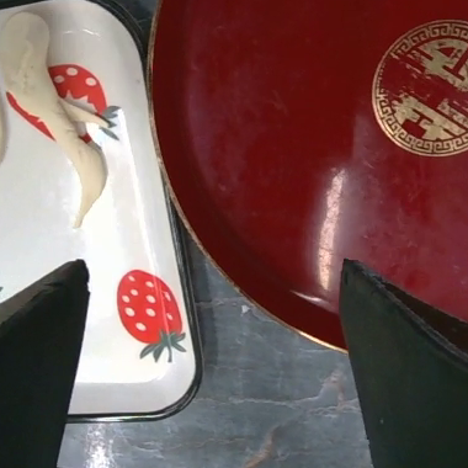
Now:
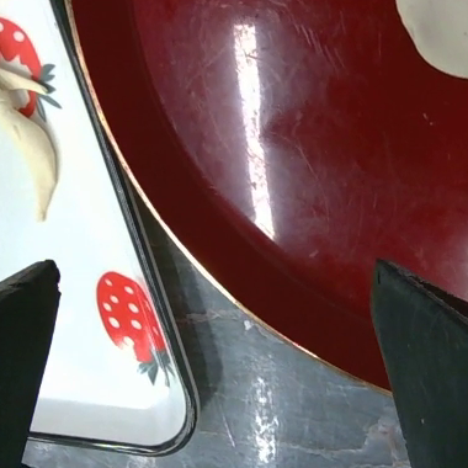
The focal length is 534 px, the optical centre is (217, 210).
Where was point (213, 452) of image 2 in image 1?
[197, 415]
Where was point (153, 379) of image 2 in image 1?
[157, 357]
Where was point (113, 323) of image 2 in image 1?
[129, 312]
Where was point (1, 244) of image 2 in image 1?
[27, 246]
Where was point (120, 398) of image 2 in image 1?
[121, 377]
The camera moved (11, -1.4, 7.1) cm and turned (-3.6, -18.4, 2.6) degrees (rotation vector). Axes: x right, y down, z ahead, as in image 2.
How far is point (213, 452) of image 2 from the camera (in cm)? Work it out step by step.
Match in image 1: (197, 415)
Lens distortion: small
With the camera's turn undone = (197, 415) rotated by (3.6, 18.4, -2.6) degrees = (380, 382)
Parallax in x = 380 - 213 = 167 px
Pixels from centre = 380 - 217 = 163 px
Depth = (focal length * move right - pixels from centre * move ahead) / parallax = (534 * 11 - 163 * 7.1) / 167 = (5874 - 1157.3) / 167 = 4716.7 / 167 = 28.2 cm
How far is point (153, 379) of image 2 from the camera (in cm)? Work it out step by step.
Match in image 1: (157, 357)
Lens distortion: small
With the camera's turn undone = (157, 357) rotated by (3.6, 18.4, -2.6) degrees = (336, 322)
Parallax in x = 336 - 153 = 183 px
Pixels from centre = 336 - 217 = 119 px
Depth = (focal length * move right - pixels from centre * move ahead) / parallax = (534 * 11 - 119 * 7.1) / 183 = (5874 - 844.9) / 183 = 5029.1 / 183 = 27.5 cm
